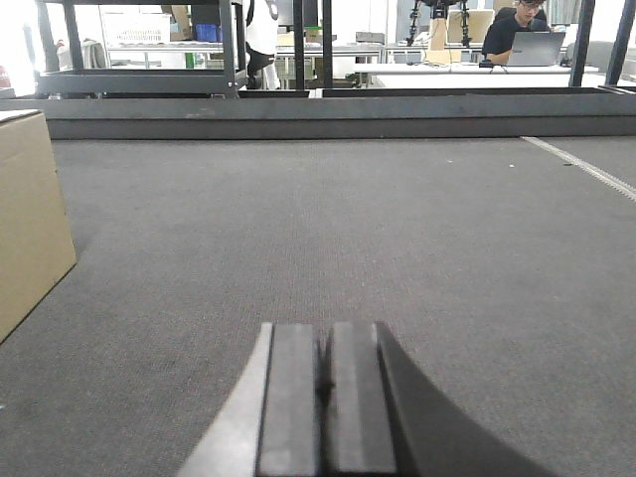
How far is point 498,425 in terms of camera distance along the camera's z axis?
11.49 inches

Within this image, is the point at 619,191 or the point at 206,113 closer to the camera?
the point at 619,191

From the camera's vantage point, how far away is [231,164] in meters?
0.81

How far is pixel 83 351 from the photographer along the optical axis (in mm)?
357

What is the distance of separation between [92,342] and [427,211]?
1.317ft

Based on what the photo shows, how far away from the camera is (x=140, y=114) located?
3.131ft

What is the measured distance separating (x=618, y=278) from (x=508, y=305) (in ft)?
0.41

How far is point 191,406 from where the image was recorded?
306 millimetres

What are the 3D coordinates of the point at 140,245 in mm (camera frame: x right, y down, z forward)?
(-187, 25, 524)

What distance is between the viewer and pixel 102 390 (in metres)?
0.32

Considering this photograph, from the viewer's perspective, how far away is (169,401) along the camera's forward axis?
12.18 inches

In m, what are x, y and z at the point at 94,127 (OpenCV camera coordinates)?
(-0.435, -0.186, 0.970)

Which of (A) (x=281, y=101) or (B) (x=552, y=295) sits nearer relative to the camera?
(B) (x=552, y=295)

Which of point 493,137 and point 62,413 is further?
point 493,137

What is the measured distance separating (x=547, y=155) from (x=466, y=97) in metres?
0.19

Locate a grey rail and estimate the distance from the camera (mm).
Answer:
(318,110), 931 mm

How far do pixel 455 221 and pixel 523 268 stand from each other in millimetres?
124

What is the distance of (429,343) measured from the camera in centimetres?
36.6
